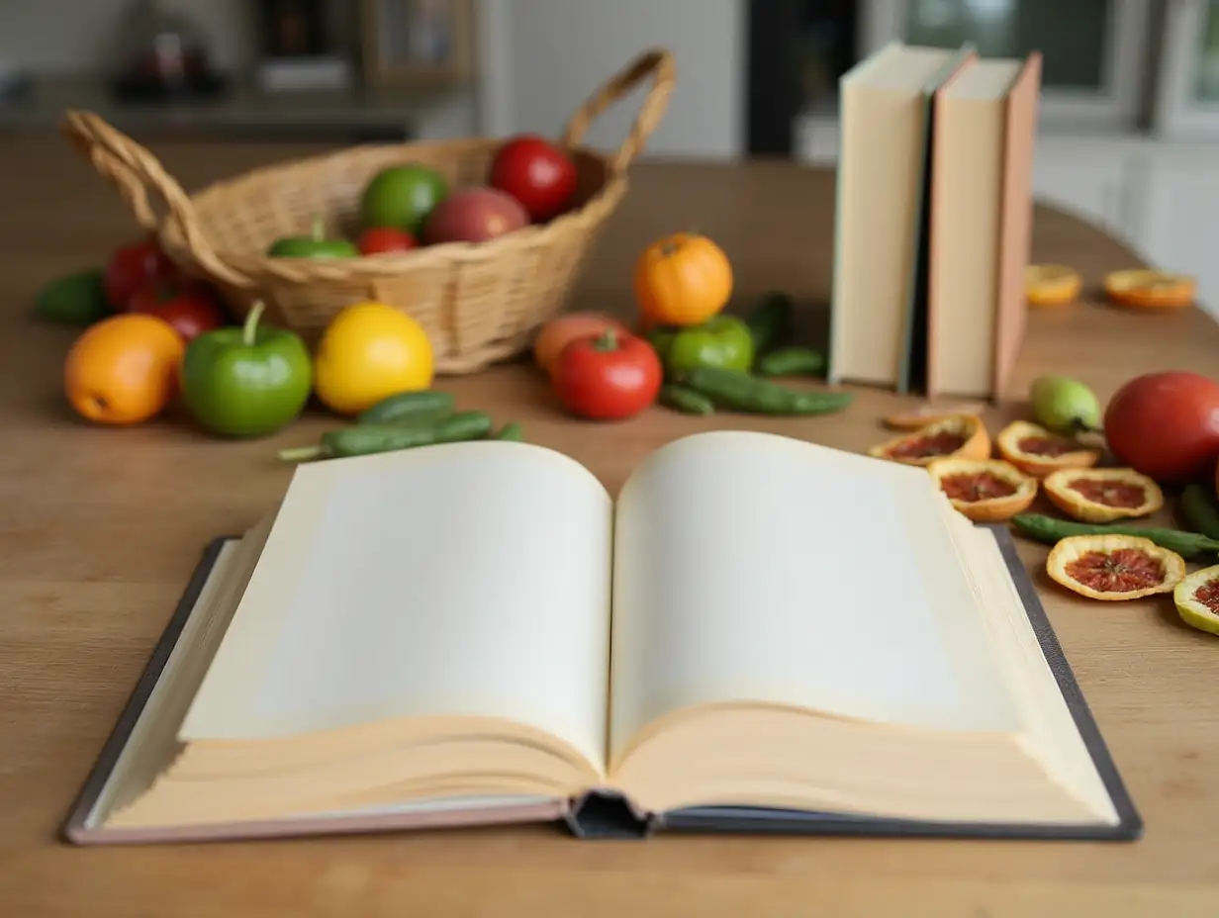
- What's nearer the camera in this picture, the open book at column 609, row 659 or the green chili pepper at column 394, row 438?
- the open book
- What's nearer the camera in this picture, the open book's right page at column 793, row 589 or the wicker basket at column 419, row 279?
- the open book's right page
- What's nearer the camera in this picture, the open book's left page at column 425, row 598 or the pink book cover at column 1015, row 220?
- the open book's left page
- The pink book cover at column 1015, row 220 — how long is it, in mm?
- 182 millimetres
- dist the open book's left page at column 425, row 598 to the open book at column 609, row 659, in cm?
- 7.6 centimetres
